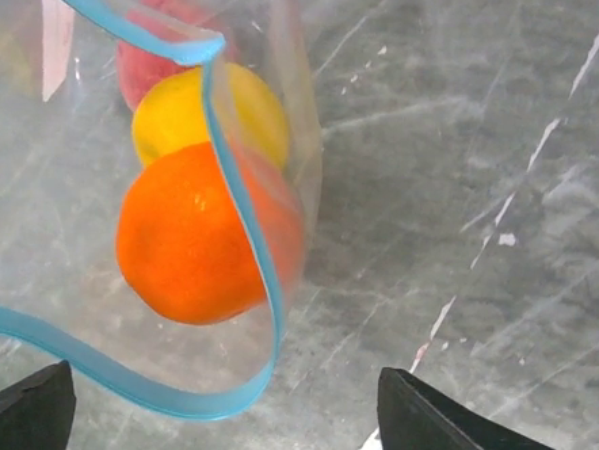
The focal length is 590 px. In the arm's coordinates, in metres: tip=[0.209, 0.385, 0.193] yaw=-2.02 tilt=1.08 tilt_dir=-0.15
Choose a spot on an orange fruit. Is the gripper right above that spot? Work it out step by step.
Orange fruit: at (193, 235)
Spot straight below the gripper: (405, 383)
Offset right in the image ~ -0.038 m
Offset up in the image ~ 0.051 m
Image right, in the arm's axes = (cos(yaw), sin(yaw)) = (cos(-2.02), sin(-2.02)) = (-0.434, -0.901)
Image up, in the arm's axes = (-sin(yaw), cos(yaw)) = (0.901, -0.434)
Move = offset right * image right + offset up * image up = -0.038 * (-0.434, -0.901) + 0.051 * (0.901, -0.434) = (0.062, 0.012) m
New position = tip + move = (0.209, 0.385) + (0.062, 0.012) = (0.271, 0.397) m
Distance to move = sqrt(0.062**2 + 0.012**2) = 0.063 m
Lined up (within 0.02 m)? 0.063 >= 0.02, so no
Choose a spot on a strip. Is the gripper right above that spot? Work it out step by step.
Strip: at (125, 378)
Spot straight below the gripper: (405, 383)
Offset right in the image ~ -0.068 m
Offset up in the image ~ 0.001 m
Image right, in the arm's axes = (cos(yaw), sin(yaw)) = (cos(-2.02), sin(-2.02)) = (-0.434, -0.901)
Image up, in the arm's axes = (-sin(yaw), cos(yaw)) = (0.901, -0.434)
Move = offset right * image right + offset up * image up = -0.068 * (-0.434, -0.901) + 0.001 * (0.901, -0.434) = (0.030, 0.061) m
New position = tip + move = (0.209, 0.385) + (0.030, 0.061) = (0.239, 0.446) m
Distance to move = sqrt(0.030**2 + 0.061**2) = 0.068 m
Lined up (within 0.02 m)? 0.068 >= 0.02, so no
